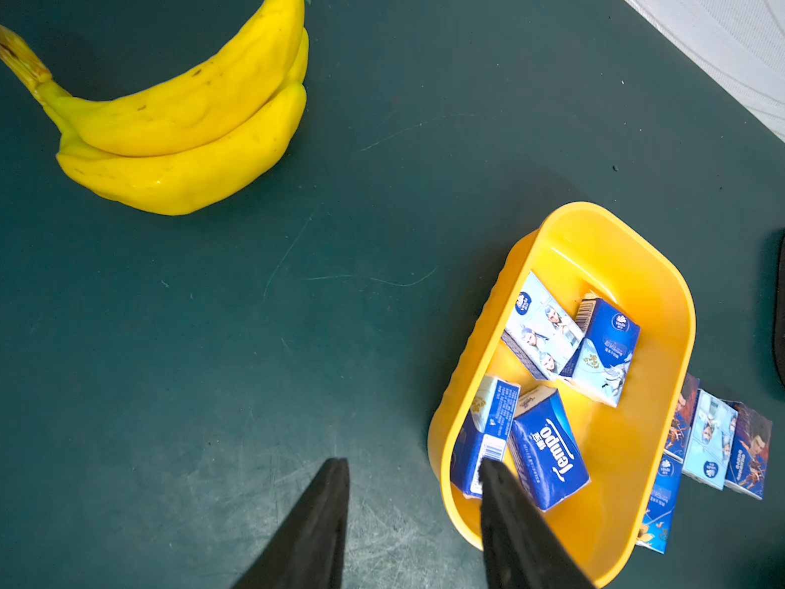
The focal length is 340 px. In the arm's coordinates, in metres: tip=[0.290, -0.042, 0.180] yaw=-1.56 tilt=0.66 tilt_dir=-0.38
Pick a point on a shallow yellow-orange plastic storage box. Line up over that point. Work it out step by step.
Shallow yellow-orange plastic storage box: pixel (585, 253)
Going straight down, the gripper lands at: (352, 394)
Offset right in the picture ≈ 0.207 m
Offset up in the picture ≈ 0.113 m
Picture right, in the arm's axes = (cos(yaw), sin(yaw)) = (cos(-1.56), sin(-1.56)) = (0.011, -1.000)
Picture up, in the arm's axes = (-sin(yaw), cos(yaw)) = (1.000, 0.011)
Move = offset right · picture right + offset up · picture up = 0.207 · (0.011, -1.000) + 0.113 · (1.000, 0.011) = (0.115, -0.206) m
Goal = tip + move = (0.290, -0.042) + (0.115, -0.206) = (0.405, -0.248) m
Length of the move = √(0.115² + (-0.206)²) = 0.236 m
Lined up before the move (within 0.02 m)? 0.236 ≥ 0.02, so no
